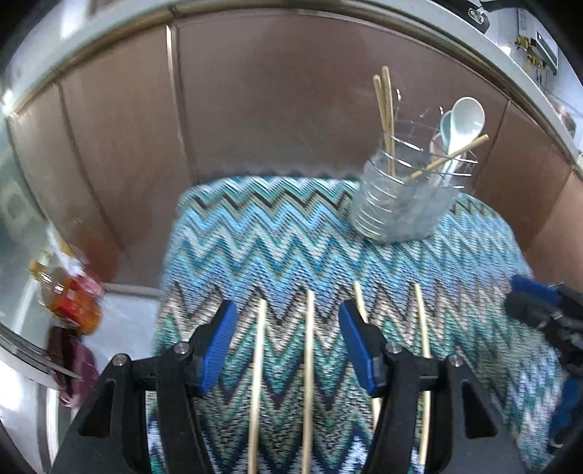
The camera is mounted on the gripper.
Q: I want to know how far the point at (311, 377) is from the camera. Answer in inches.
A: ~6.2 in
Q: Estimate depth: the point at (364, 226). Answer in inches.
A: ~9.9 in
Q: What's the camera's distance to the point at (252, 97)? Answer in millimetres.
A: ~249 mm
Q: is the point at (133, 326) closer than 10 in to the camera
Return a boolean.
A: False
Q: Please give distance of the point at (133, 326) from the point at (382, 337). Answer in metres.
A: ~0.815 m
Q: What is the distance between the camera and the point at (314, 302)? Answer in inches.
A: ~8.1 in
